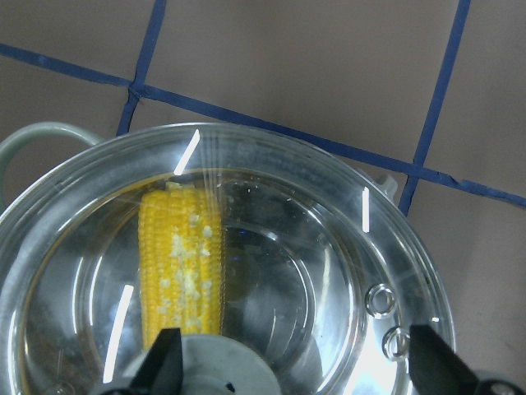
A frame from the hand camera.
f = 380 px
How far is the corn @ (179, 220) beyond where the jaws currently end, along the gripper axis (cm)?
5.5

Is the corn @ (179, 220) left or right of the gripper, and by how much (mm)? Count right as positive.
-59

